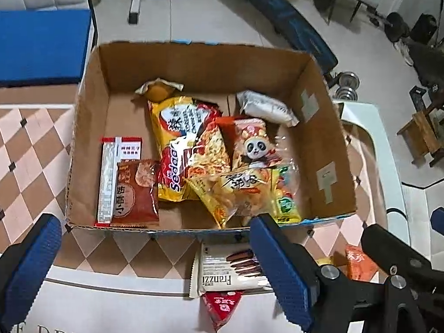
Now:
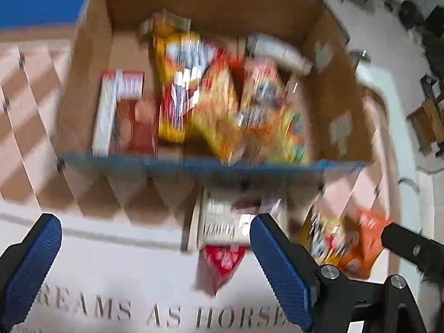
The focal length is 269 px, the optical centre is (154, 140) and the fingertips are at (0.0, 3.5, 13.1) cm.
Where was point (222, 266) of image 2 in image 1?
[221, 309]
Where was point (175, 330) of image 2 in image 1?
out of view
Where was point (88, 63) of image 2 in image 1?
[89, 131]
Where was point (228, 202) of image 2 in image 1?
[224, 255]
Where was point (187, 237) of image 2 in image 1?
[188, 285]
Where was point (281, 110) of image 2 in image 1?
[270, 166]
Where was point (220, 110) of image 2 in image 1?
[214, 172]
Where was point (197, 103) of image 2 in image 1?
[192, 167]
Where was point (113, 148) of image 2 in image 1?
[117, 211]
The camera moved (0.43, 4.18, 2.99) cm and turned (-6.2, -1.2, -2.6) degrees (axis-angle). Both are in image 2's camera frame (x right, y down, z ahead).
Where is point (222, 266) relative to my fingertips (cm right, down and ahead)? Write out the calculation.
Same point in image 1: (221, 309)
Lens distortion: too large to triangulate
Estimated depth ≈ 25.6 cm
Right of the camera ≈ 7.2 cm
Down from the camera ≈ 13.3 cm
Offset = (right, down, depth) − fingertips = (7.2, 13.3, 25.6) − (0.0, 3.5, 13.1) = (7.2, 9.8, 12.5) cm
Would closing now pinch that exact spot? no
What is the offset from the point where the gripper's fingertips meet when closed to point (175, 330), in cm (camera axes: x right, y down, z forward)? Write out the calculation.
Same point in image 1: out of view, so can't triangulate
Estimated depth ≈ 24.8 cm
Right of the camera ≈ 2.4 cm
Down from the camera ≈ 21.3 cm
Offset = (right, down, depth) − fingertips = (2.4, 21.3, 24.8) − (0.0, 3.5, 13.1) = (2.4, 17.8, 11.7) cm
Would closing now pinch that exact spot? no
